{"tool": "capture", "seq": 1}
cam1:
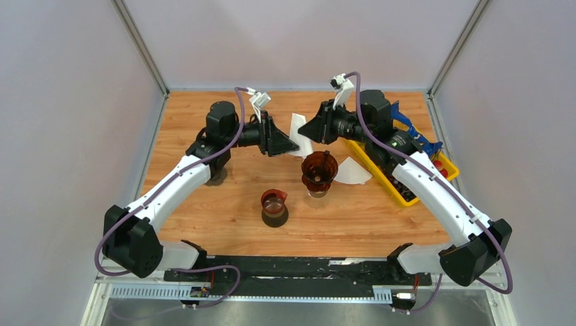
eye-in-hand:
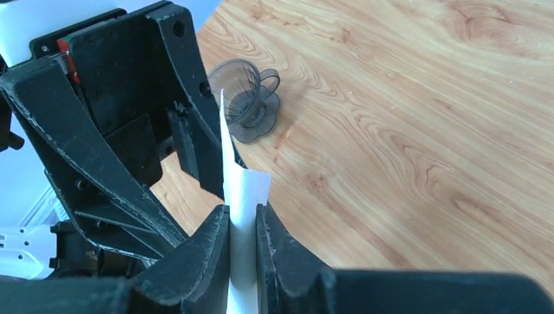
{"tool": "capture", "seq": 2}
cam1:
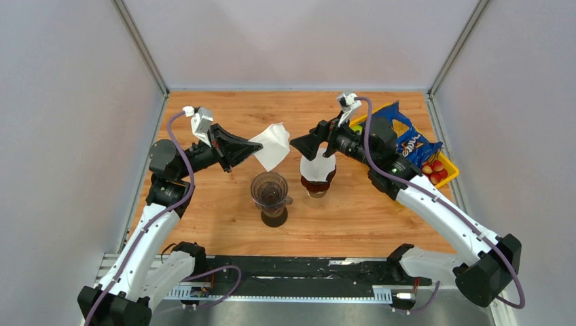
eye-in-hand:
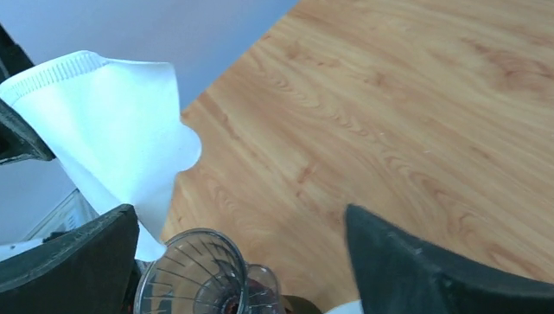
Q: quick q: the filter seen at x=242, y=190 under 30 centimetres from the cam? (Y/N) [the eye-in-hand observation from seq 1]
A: Y
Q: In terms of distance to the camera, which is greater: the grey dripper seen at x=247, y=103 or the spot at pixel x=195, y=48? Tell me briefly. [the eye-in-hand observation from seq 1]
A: The grey dripper seen at x=247, y=103 sits farther back.
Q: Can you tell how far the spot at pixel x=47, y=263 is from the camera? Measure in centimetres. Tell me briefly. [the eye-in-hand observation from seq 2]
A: The depth is 8.1 centimetres.
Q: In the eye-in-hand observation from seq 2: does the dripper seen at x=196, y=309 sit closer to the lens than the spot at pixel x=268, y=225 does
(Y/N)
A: Y
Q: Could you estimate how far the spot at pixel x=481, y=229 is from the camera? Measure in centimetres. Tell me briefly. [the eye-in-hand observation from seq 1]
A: Around 40.2 centimetres.
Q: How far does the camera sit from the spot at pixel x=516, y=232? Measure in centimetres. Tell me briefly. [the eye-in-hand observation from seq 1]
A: Approximately 38.9 centimetres.
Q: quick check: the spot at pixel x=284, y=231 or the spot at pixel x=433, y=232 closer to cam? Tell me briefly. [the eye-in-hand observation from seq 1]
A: The spot at pixel x=284, y=231 is nearer the lens.
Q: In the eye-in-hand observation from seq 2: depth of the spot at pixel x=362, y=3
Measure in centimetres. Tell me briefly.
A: That's 67.5 centimetres.
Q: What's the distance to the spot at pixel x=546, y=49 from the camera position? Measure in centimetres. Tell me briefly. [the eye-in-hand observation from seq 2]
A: 48.6 centimetres from the camera.
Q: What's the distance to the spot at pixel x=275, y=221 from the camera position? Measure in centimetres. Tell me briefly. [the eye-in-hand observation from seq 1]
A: I'd say 12.0 centimetres.
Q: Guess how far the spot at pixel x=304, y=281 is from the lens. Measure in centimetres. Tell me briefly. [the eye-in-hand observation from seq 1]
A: Around 7.4 centimetres.
